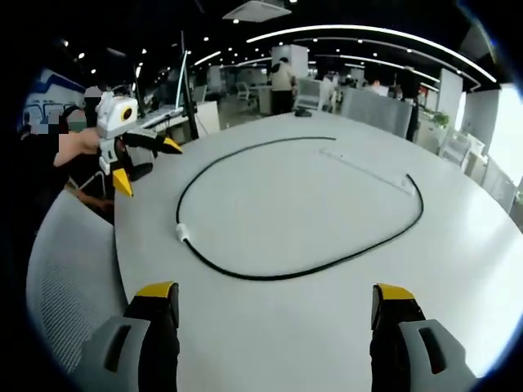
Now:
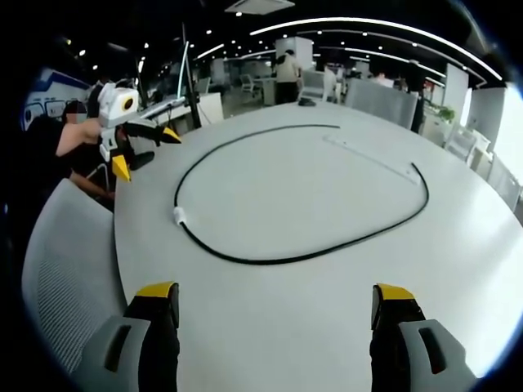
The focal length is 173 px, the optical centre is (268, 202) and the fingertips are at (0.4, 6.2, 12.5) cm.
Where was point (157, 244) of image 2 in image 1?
[160, 260]
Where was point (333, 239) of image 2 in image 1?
[332, 254]
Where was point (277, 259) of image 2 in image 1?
[278, 275]
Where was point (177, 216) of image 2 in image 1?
[180, 233]
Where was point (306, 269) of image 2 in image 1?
[307, 285]
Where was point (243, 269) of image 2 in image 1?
[244, 285]
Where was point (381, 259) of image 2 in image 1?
[378, 270]
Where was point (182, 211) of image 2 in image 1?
[185, 227]
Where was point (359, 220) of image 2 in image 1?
[357, 234]
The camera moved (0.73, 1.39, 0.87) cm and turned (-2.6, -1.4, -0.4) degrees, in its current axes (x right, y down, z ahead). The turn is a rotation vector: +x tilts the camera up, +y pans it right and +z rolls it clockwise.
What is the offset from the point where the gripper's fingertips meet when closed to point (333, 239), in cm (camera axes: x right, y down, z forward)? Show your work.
In image 1: (332, 254)
Lens distortion: small
With the camera's turn undone = (332, 254) rotated by (2.6, 1.4, 0.4) degrees = (336, 246)
Parallax in y = 246 - 239 = 7 px, too small to triangulate
Estimated depth ~ 22.1 cm
Right of the camera ~ 8.9 cm
Down from the camera ~ 5.0 cm
Offset = (right, down, depth) - fingertips = (8.9, 5.0, 22.1) - (0.4, 6.2, 12.5) = (8.5, -1.2, 9.6) cm
Between the fingers? no
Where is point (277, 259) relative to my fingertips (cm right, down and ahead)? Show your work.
In image 1: (278, 275)
Lens distortion: small
With the camera's turn undone = (278, 275) rotated by (2.6, 1.4, 0.4) degrees = (282, 266)
Parallax in y = 266 - 259 = 7 px, too small to triangulate
Estimated depth ~ 20.6 cm
Right of the camera ~ 1.1 cm
Down from the camera ~ 7.0 cm
Offset = (right, down, depth) - fingertips = (1.1, 7.0, 20.6) - (0.4, 6.2, 12.5) = (0.7, 0.8, 8.1) cm
Between the fingers? no
